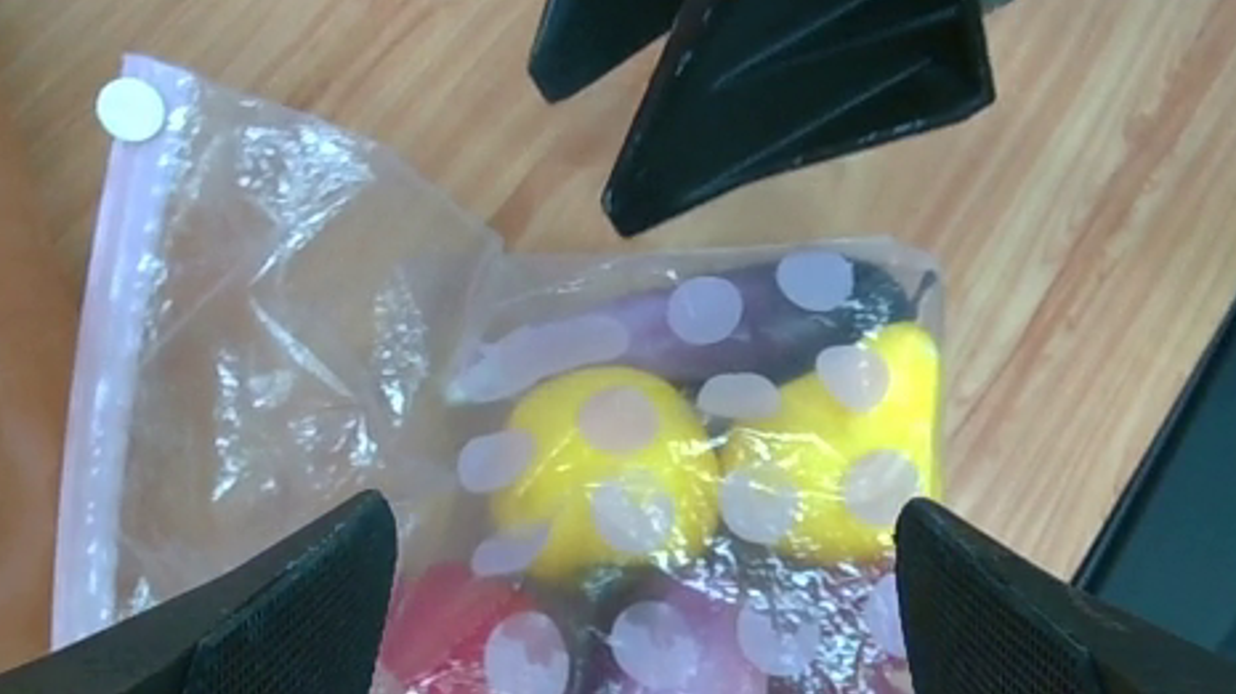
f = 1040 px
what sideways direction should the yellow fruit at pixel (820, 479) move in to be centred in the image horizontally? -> left
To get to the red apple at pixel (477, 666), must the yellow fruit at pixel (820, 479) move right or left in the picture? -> left
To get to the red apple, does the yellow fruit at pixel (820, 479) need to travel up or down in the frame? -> down
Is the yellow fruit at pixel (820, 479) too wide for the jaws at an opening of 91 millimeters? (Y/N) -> N
